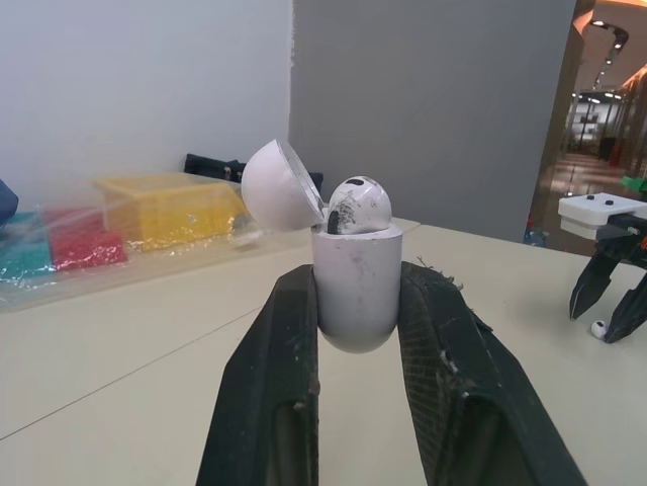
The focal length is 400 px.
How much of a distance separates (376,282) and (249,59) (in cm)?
86.5

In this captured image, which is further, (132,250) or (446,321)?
(132,250)

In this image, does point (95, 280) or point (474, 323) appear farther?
point (95, 280)

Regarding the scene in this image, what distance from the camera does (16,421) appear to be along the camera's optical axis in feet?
0.735

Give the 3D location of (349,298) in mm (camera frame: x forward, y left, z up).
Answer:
(83, -5, -12)

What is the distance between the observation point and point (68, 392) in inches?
9.86

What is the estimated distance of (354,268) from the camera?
0.267 ft

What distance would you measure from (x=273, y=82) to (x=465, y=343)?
0.932m

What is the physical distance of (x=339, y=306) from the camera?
84 millimetres

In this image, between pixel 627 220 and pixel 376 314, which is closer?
pixel 376 314

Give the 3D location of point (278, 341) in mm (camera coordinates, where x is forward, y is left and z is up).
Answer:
(67, 8, -17)

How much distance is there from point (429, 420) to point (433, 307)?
2.0 centimetres

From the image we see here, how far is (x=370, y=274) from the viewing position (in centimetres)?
8.2

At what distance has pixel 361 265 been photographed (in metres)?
0.081

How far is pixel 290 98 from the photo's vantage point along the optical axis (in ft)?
3.129

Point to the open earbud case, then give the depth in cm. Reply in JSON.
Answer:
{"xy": [356, 293], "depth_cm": 8.2}

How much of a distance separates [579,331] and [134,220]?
507mm

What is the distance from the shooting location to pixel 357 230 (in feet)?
0.273
